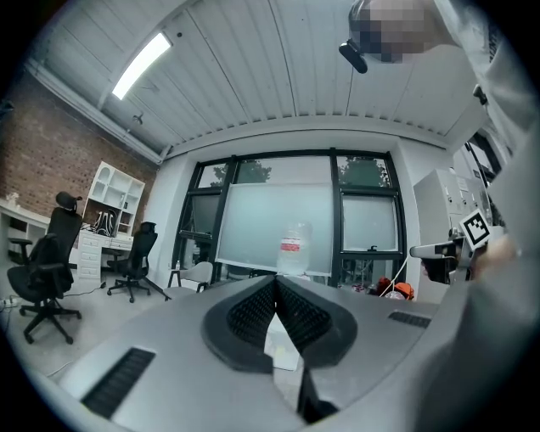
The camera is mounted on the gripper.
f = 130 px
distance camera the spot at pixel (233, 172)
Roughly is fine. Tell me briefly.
Maybe 7 feet.
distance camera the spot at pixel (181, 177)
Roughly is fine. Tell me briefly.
Maybe 7 feet.
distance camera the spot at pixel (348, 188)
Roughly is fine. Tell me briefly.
Maybe 5 feet.
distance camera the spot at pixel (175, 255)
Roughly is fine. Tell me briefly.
Maybe 7 feet.
